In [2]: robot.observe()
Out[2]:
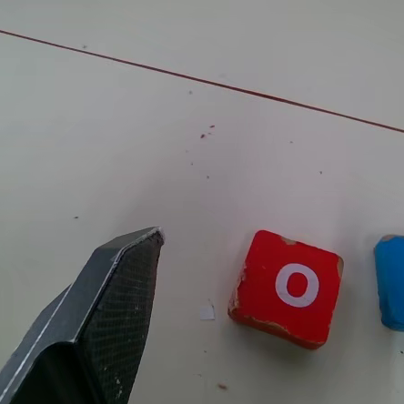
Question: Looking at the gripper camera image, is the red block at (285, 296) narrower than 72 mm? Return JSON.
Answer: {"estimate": true}

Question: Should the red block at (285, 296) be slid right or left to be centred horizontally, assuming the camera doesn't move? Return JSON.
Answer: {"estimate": "left"}

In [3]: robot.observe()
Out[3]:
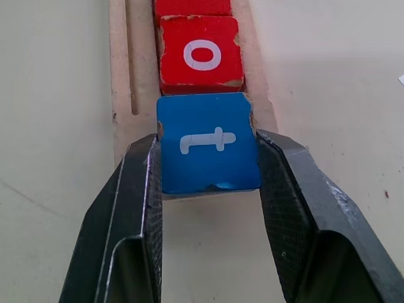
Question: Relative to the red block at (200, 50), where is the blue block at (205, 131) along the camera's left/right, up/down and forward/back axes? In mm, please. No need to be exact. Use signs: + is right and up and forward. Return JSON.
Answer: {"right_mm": 0, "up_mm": -29, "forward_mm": -15}

